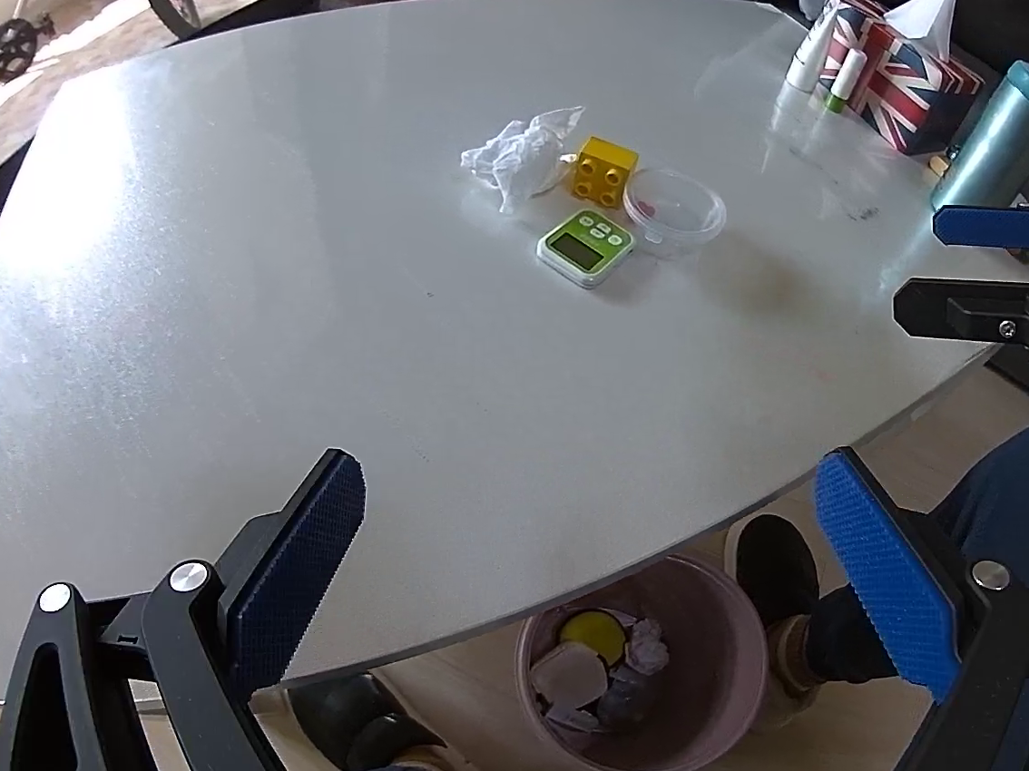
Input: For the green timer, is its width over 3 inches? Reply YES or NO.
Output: NO
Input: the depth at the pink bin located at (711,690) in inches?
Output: 17.1
